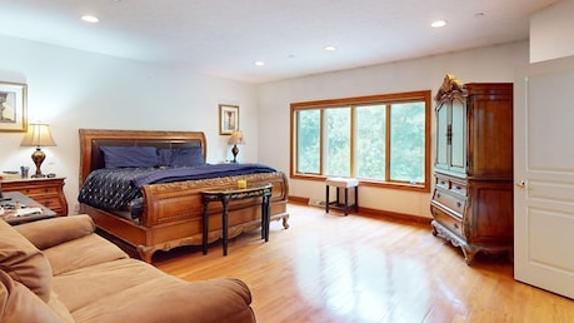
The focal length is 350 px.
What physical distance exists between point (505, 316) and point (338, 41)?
3174 mm

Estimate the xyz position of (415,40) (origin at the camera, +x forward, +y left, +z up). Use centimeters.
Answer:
(404, -154, 145)

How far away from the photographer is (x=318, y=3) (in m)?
2.98

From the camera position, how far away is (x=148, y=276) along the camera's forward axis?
198cm

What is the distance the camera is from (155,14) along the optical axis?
3313mm

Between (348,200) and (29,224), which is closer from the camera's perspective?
(29,224)

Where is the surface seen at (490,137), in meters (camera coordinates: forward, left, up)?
(3.31, -1.98, 0.24)

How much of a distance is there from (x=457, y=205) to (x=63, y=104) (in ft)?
16.4

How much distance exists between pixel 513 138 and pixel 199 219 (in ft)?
10.4

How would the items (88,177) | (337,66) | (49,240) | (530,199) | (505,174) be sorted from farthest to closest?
(337,66) → (88,177) → (505,174) → (530,199) → (49,240)

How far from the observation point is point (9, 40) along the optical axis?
13.8 feet

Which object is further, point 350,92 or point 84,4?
point 350,92

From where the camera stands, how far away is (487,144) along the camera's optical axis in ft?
10.9

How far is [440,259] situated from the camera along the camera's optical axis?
137 inches

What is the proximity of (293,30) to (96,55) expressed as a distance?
298 cm

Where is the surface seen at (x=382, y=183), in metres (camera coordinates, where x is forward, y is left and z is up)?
(5.49, -1.51, -0.34)

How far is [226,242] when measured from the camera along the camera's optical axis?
3.79 metres

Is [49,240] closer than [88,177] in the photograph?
Yes

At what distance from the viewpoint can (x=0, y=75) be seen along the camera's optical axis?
4178 millimetres

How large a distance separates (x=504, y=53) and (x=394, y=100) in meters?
1.58

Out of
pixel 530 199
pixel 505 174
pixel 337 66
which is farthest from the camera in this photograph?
pixel 337 66

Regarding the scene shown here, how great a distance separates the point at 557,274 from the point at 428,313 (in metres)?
1.14

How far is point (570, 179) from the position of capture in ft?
8.31
